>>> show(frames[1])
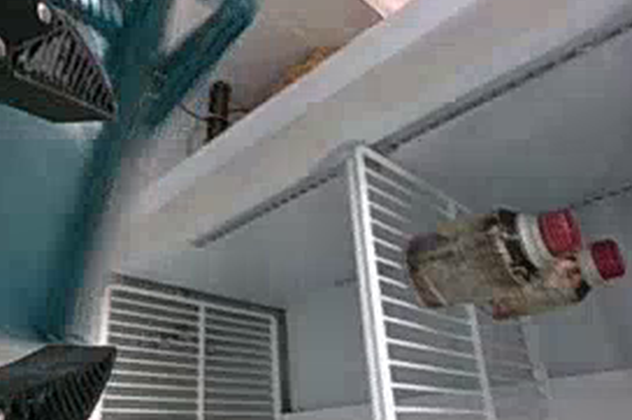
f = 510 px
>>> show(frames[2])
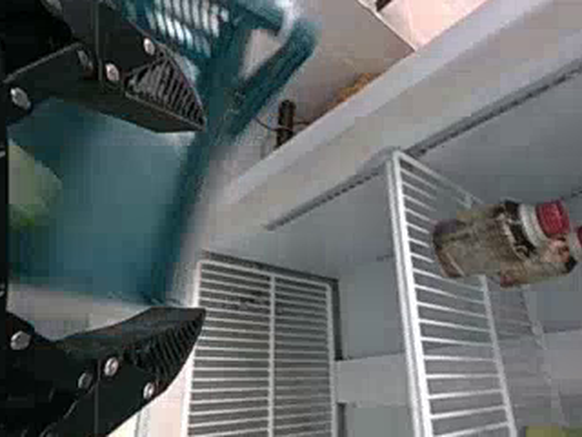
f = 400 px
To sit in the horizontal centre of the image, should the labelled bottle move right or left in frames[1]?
Left
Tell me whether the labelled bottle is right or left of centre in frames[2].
Right
